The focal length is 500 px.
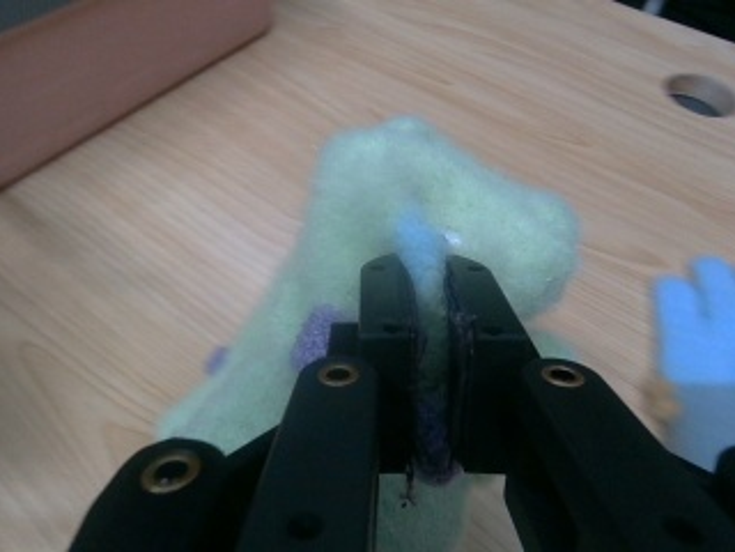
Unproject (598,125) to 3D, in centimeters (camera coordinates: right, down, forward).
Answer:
(14.8, -9.7, 31.8)

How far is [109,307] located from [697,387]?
0.847 ft

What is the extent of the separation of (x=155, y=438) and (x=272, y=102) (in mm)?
215

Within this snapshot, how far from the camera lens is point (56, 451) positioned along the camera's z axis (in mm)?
192

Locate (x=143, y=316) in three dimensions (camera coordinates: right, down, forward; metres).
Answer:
(-0.101, 0.018, 0.226)

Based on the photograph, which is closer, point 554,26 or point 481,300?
point 481,300

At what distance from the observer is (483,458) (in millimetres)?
76

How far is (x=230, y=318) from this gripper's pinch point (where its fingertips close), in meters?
0.136

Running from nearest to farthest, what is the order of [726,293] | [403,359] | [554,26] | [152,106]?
1. [403,359]
2. [726,293]
3. [152,106]
4. [554,26]

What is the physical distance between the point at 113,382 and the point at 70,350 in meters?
0.027

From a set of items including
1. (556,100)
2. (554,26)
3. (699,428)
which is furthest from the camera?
(554,26)

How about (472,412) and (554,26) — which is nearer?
(472,412)

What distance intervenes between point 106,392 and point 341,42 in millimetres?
281

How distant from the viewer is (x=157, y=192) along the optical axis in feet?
0.886

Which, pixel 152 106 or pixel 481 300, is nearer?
pixel 481 300

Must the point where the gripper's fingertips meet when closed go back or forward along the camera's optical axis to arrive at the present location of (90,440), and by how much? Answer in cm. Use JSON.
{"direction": "forward", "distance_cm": 8.2}

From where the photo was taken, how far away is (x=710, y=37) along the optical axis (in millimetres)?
386

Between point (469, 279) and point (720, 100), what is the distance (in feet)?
1.178

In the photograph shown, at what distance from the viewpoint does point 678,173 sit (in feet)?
0.966

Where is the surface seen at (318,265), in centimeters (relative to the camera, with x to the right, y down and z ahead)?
(-1.1, -0.2, 11.4)

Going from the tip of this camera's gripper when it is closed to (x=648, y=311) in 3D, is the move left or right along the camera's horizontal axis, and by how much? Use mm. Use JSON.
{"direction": "right", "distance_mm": 125}

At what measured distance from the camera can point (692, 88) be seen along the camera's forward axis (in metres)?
0.346

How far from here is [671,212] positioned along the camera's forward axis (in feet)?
0.906

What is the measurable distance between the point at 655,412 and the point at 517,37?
0.952ft

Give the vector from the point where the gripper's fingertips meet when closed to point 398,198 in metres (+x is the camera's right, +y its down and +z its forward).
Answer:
(-0.002, -0.025, 0.011)

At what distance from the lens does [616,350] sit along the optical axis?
0.736 feet

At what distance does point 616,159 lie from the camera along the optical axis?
0.300 meters
